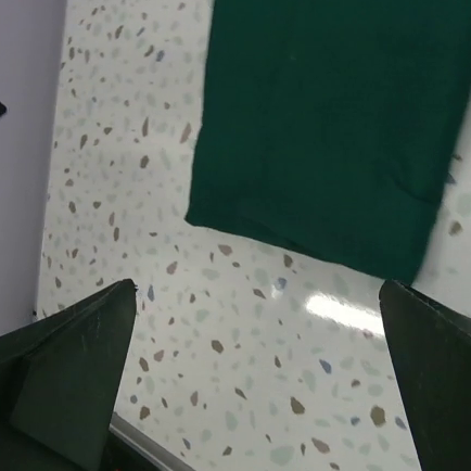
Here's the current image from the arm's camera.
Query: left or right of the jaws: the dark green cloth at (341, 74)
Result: right
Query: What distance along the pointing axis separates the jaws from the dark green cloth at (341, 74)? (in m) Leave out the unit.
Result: 0.286
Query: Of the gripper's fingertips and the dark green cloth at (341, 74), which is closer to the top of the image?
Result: the dark green cloth at (341, 74)
